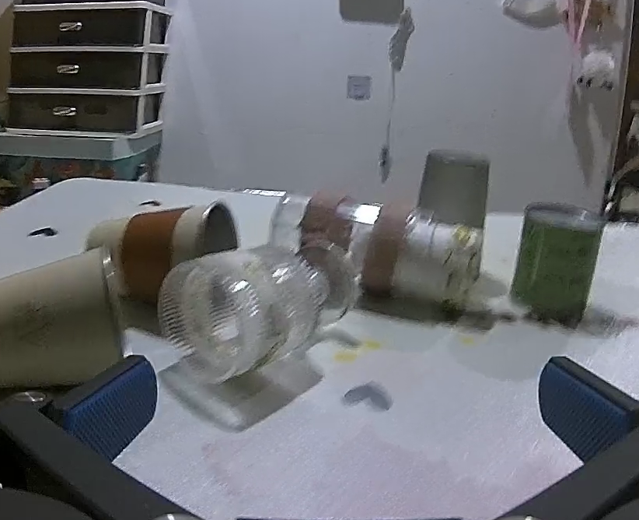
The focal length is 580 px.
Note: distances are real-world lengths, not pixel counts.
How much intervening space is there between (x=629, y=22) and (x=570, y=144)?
1.185 ft

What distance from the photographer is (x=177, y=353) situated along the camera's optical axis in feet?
1.229

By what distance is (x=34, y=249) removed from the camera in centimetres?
52.6

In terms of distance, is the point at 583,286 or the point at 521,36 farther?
the point at 521,36

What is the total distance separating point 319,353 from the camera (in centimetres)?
39.6

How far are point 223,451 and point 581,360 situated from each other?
0.879 feet

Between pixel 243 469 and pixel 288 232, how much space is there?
0.794ft

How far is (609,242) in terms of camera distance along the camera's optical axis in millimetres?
699

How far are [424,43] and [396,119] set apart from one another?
0.196m

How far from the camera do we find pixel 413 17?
4.146ft

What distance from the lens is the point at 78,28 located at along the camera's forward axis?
3.590 ft

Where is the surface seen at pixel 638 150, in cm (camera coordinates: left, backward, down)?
(-80.7, -129.7, -26.9)

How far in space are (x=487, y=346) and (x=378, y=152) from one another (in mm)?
1009

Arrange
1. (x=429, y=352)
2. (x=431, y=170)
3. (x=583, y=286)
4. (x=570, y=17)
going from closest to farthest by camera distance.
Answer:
(x=429, y=352), (x=583, y=286), (x=431, y=170), (x=570, y=17)

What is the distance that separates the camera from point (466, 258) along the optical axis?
0.446m

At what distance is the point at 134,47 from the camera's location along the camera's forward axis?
111.4 centimetres

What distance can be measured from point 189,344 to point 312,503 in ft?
0.439

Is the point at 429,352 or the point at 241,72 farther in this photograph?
the point at 241,72

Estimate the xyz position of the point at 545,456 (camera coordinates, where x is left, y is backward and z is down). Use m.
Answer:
(-0.123, -0.293, 0.110)

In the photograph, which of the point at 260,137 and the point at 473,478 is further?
the point at 260,137

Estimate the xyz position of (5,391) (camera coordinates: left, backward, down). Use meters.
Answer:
(0.185, -0.301, 0.079)

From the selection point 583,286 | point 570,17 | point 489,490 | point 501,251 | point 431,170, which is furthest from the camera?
point 570,17

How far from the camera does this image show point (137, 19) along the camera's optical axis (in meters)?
1.099
